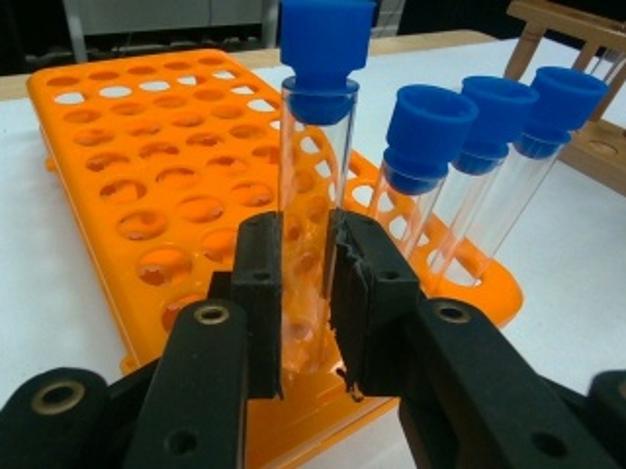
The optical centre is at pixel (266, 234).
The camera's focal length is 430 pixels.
Find the blue-capped test tube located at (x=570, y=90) in the camera frame (x right, y down, z forward) and report its coordinates in centimeters.

[7.1, -3.4, 9.9]

